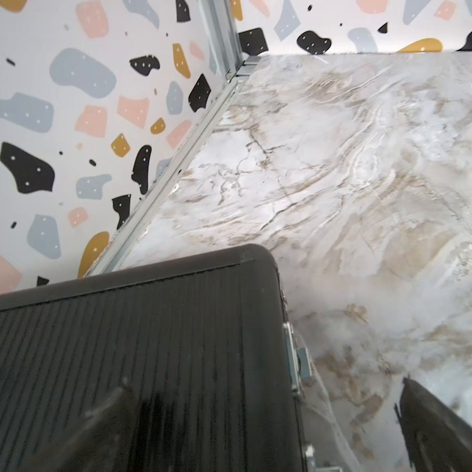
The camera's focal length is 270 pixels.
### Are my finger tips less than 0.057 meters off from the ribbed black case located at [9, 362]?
No

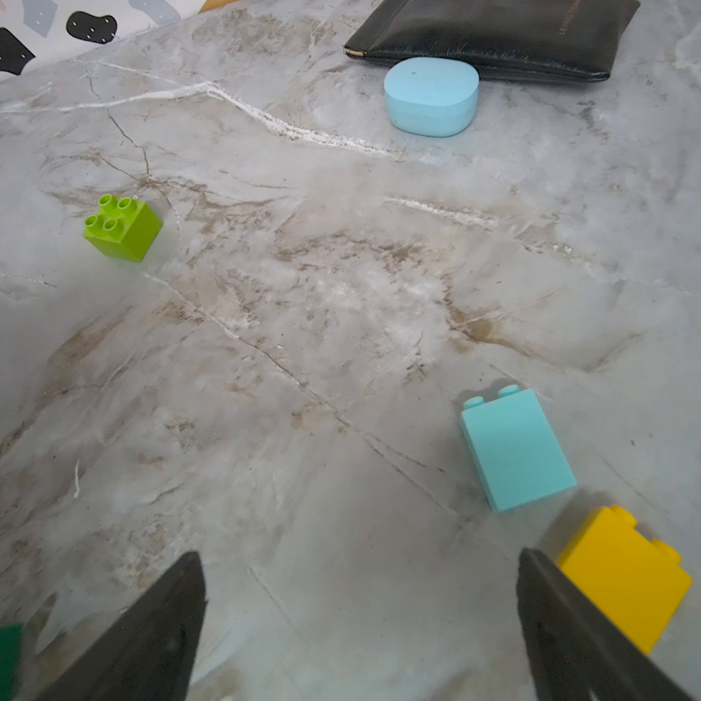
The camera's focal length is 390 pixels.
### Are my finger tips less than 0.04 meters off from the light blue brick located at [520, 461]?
No

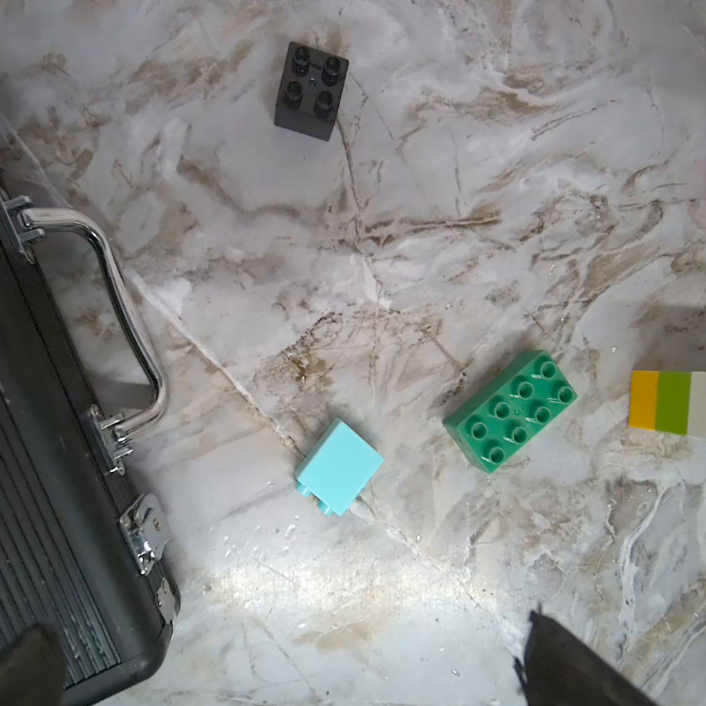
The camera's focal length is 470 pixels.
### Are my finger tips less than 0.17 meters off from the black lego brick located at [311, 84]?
No

